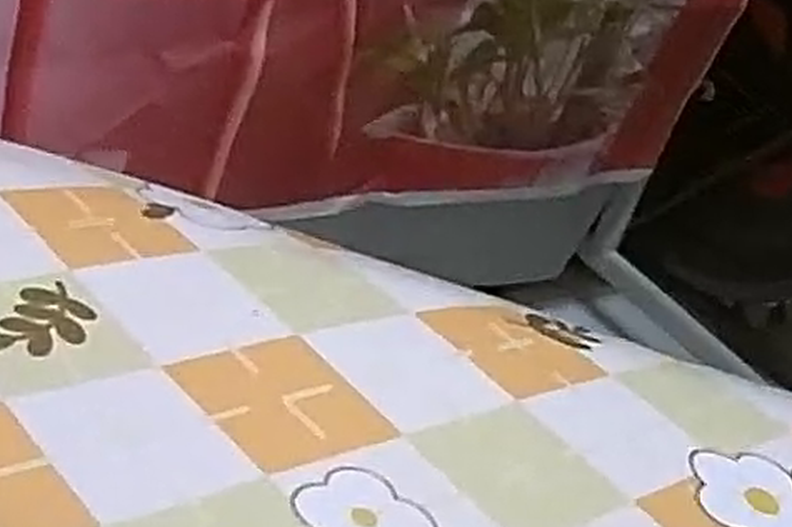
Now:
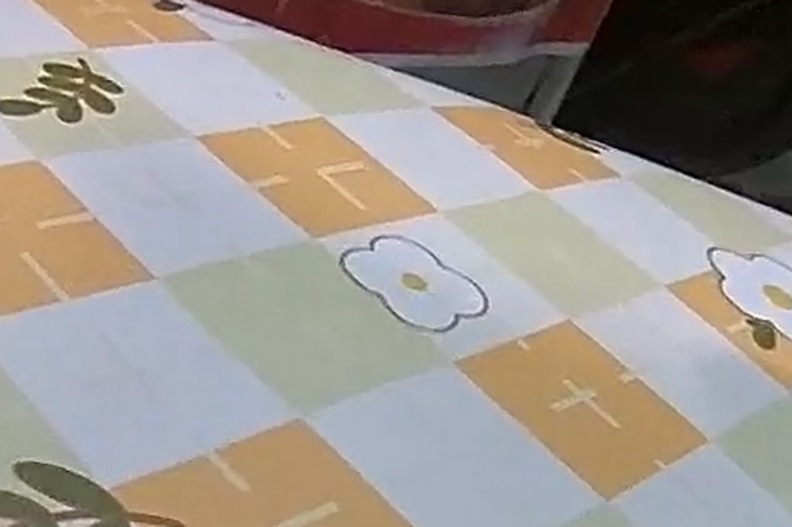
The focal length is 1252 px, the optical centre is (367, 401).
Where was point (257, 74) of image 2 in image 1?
[237, 288]
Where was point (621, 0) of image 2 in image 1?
[683, 124]
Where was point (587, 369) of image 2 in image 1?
out of view
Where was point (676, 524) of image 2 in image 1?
out of view
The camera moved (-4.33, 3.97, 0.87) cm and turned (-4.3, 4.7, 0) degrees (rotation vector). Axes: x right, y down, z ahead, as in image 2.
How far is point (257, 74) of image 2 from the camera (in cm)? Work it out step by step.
Match in image 1: (237, 288)
Lens distortion: too large to triangulate
Depth by eye: about 41.0 cm
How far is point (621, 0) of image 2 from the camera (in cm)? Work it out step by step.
Match in image 1: (683, 124)
Lens distortion: too large to triangulate
Depth by eye: about 139.8 cm
